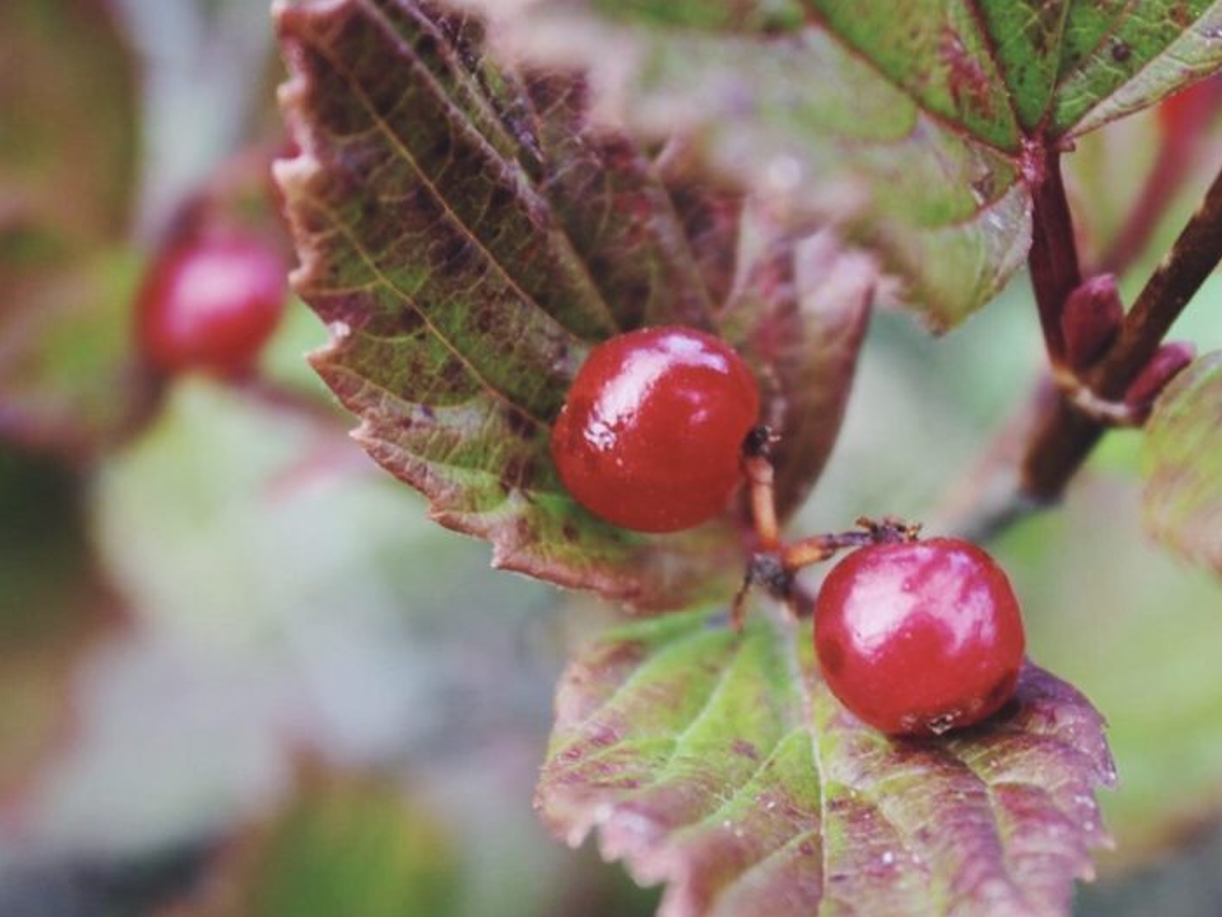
How far does the camera sit from the pair of red berries? Report lengths in cm.
=> Seen from the camera, the pair of red berries lies at a depth of 10.1 centimetres.
How far from the red berry at (656, 427) is the surface at (616, 748)? Report lengths in cm.
=> The straight-line distance between the surface at (616, 748) and the red berry at (656, 427) is 1.4 centimetres.
what is distance of the red berry at (656, 427) to the camera
Report lengths in cm.
=> The photo places the red berry at (656, 427) at a depth of 10.1 centimetres.
Where along the depth axis is the surface at (701, 691), counting from the camera? Report lengths in cm.
=> In camera coordinates, the surface at (701, 691) has a depth of 10.7 centimetres.
distance from the surface at (701, 691) to the pair of red berries at (868, 598)? Report lengths in cm.
=> In the real scene, the surface at (701, 691) and the pair of red berries at (868, 598) are separated by 1.1 centimetres, point to point.
Depth of the surface at (801, 314) from the viewer? Report lengths in cm.
=> From where the picture was taken, the surface at (801, 314) is about 11.4 centimetres away.
Depth estimate for the surface at (616, 748), please. Report lengths in cm.
=> Relative to the camera, the surface at (616, 748) sits at a depth of 10.2 centimetres.
Is it more than 20 centimetres from the camera to the surface at (942, 621)? Yes or no?
=> No.
